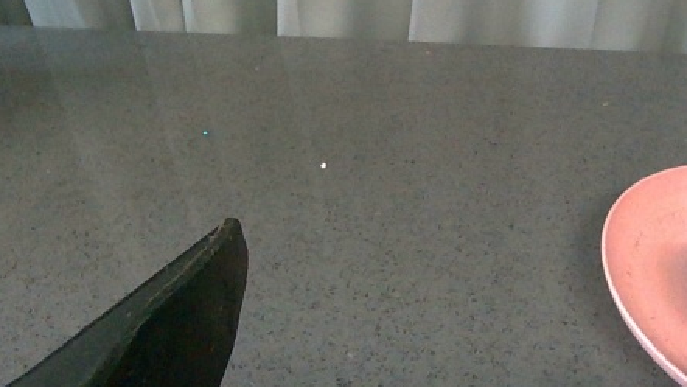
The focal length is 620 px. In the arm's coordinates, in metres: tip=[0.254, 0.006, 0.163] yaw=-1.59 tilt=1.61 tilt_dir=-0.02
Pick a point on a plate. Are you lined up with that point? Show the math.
Plate: pixel (667, 263)
Where the gripper would land, going straight down: below the image
Gap right in the image ≈ 0.160 m
Gap up in the image ≈ 0.248 m
Image right, in the arm's axes = (cos(yaw), sin(yaw)) = (cos(-1.59), sin(-1.59)) = (-0.019, -1.000)
Image up, in the arm's axes = (-sin(yaw), cos(yaw)) = (1.000, -0.019)
Move = gap right × image right + gap up × image up = 0.160 × (-0.019, -1.000) + 0.248 × (1.000, -0.019) = (0.245, -0.165) m
Target = tip + move = (0.254, 0.006) + (0.245, -0.165) = (0.499, -0.159) m
Length of the move = √(0.245² + (-0.165)²) = 0.295 m
Lined up (within 0.02 m)? 0.295 ≥ 0.02, so no
